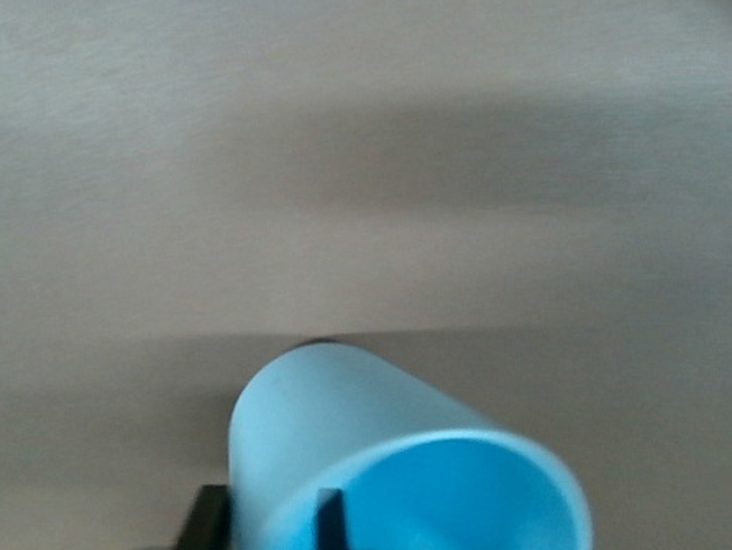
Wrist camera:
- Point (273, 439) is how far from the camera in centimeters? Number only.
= 15.4
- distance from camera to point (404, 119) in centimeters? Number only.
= 18.8
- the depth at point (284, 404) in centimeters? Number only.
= 16.8
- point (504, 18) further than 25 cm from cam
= Nope
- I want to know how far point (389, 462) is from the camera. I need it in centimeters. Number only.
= 20.2
